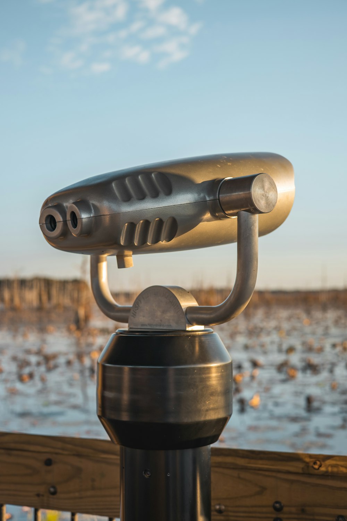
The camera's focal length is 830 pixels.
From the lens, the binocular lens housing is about 137 cm away.
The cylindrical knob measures 6 cm across.
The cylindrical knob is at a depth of 133 cm.
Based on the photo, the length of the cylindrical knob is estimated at 10 cm.
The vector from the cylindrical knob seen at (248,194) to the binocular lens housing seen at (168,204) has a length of 14 cm.
